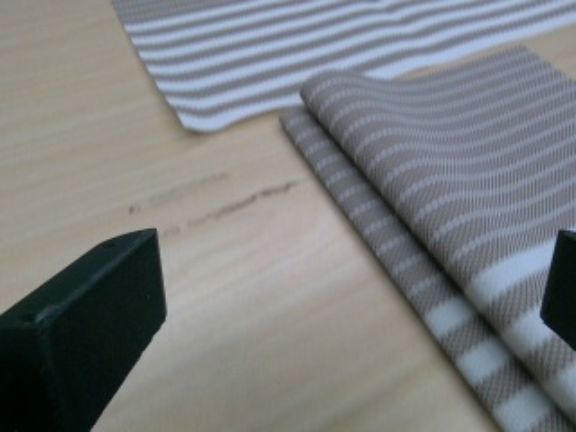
Input: What's the depth to point x=159, y=359?
a. 10.5 inches b. 6.8 inches
Output: b. 6.8 inches
Input: What's the z-distance of point x=6, y=126 from the camera?
a. 7.0 inches b. 10.2 inches
Output: b. 10.2 inches
Input: I need the depth offset of point x=132, y=146 relative to point x=557, y=288, please.
a. 3.7 inches b. 6.6 inches
Output: b. 6.6 inches
